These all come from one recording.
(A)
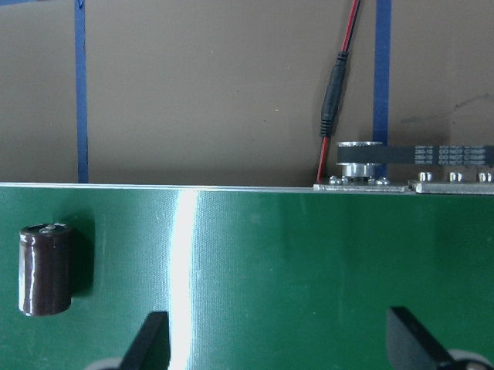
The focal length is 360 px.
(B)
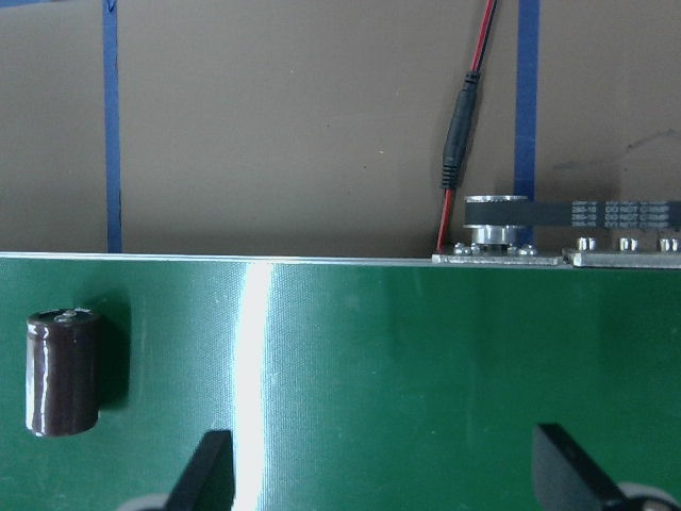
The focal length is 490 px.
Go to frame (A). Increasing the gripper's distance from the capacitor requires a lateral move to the right.
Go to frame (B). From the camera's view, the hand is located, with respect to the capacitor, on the right.
